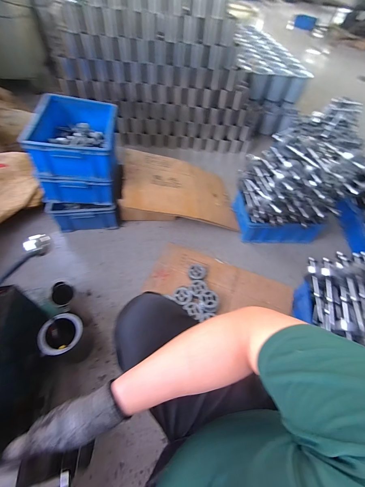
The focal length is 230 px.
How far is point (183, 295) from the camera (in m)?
0.956
